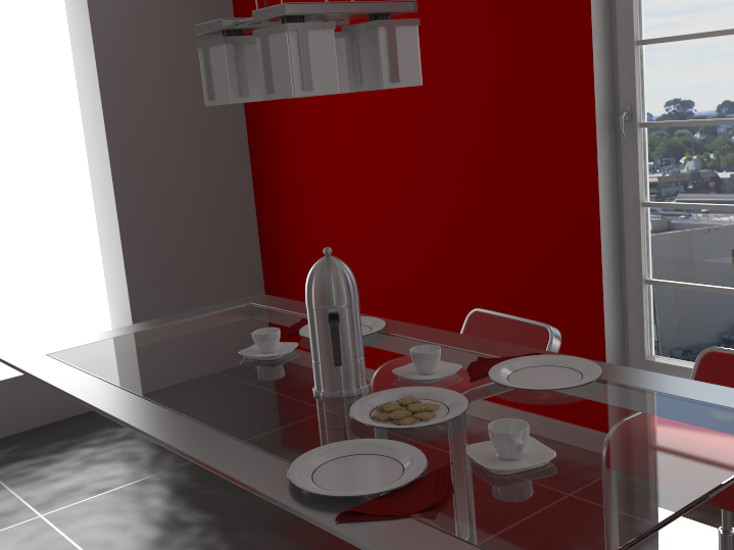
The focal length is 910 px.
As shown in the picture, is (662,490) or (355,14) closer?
(662,490)

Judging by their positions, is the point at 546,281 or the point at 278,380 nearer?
the point at 278,380

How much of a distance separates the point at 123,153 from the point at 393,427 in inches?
149

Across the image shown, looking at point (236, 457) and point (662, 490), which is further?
point (236, 457)

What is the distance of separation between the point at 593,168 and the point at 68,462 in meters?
2.71

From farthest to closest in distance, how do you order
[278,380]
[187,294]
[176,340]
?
[187,294], [176,340], [278,380]

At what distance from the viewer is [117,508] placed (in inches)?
145

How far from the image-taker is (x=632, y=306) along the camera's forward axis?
12.2 feet

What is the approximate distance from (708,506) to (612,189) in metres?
1.25

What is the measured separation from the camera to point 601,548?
1.12 m

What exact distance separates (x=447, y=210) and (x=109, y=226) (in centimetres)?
199

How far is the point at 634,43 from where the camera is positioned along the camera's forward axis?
3.46 metres

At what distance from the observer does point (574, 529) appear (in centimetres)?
117

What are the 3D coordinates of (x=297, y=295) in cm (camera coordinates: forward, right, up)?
(535, -41, -12)

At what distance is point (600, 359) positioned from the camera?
3.74 m

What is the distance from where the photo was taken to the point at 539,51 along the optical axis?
3.67 m

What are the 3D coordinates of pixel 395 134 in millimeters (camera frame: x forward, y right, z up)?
(4422, 139, 689)

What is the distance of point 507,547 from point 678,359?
2.69 m

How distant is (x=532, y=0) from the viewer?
3648 mm

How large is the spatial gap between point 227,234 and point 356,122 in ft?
4.03

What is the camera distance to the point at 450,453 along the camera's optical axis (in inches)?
56.7

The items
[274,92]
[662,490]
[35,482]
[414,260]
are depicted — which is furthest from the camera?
[414,260]

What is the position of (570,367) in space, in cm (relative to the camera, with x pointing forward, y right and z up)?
(180, 40, -18)
